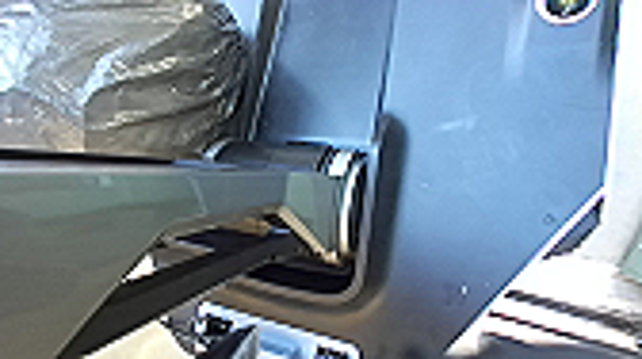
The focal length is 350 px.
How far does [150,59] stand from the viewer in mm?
311

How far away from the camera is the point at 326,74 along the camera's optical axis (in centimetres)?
49.2

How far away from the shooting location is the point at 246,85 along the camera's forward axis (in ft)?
1.633

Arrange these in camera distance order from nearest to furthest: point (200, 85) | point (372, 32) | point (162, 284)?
point (162, 284), point (200, 85), point (372, 32)

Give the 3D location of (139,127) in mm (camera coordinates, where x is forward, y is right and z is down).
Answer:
(318, -165, -48)

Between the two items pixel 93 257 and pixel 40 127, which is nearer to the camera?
pixel 93 257

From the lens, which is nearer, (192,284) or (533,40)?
(192,284)

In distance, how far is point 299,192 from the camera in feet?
0.914

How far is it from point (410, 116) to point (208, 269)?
0.283 meters

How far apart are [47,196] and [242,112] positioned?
39.5cm

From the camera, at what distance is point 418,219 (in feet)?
1.238

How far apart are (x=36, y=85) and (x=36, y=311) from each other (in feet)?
0.813

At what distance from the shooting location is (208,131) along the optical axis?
1.277 ft

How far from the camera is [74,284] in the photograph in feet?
0.414

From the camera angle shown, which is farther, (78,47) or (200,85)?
(200,85)

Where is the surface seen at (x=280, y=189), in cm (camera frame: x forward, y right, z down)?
(25.5, -2.8, 0.7)

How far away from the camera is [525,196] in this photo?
1.158 feet

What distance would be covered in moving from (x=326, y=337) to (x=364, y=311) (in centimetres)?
5.8

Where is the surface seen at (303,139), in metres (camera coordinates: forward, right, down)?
(0.487, -0.022, -0.057)

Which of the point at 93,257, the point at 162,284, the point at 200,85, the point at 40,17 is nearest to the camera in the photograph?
the point at 93,257

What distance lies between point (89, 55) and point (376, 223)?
1.029 feet

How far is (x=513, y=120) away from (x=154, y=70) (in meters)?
0.361

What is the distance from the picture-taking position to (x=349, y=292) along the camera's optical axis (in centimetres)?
37.6
